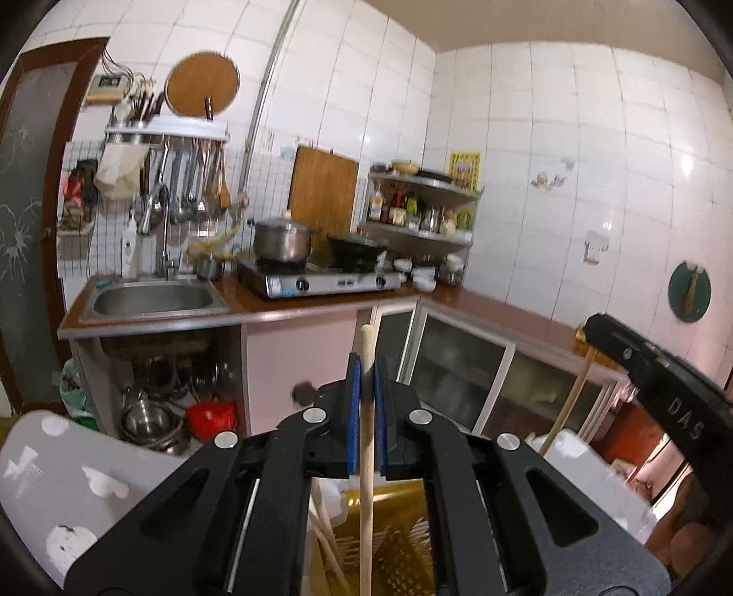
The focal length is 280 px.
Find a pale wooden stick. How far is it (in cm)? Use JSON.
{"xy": [367, 344], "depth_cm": 11.5}
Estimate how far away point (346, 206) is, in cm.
167.7
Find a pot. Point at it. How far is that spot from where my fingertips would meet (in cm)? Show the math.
Where the fingertips would meet: pixel (366, 366), depth ≈ 13.1 cm
Pot: pixel (281, 239), depth ≈ 106.6 cm
Ahead = object depth - fingertip depth = 106.6 - 13.1 = 93.5 cm
Right of the fingertips ≈ -33.6 cm
Down from the fingertips ≈ -24.3 cm
Total distance = √(ahead² + right² + down²) = √(93.5² + (-33.6)² + (-24.3)²) = 102.3 cm
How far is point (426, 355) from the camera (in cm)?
149.4
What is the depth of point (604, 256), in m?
1.18
